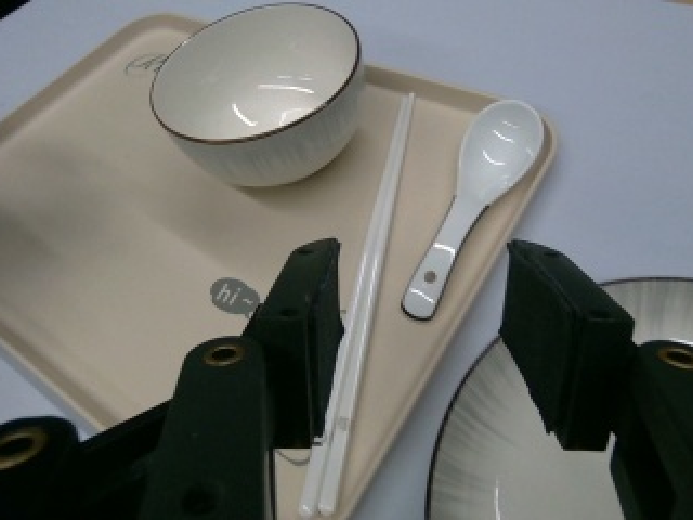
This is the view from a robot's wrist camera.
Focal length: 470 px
lens-to-surface at (616, 395) distance - 7 cm
the surface at (53, 297) → the surface at (37, 40) length - 30 cm
the chopsticks @ (380, 217) depth (from camera) - 26 cm
the surface at (5, 417) camera distance - 25 cm
the surface at (200, 217) observed depth - 29 cm
farther target (the surface at (53, 297), the surface at (37, 40)) - The surface at (37, 40)
the surface at (50, 293) distance to camera - 28 cm
the surface at (170, 284) z distance from camera - 27 cm
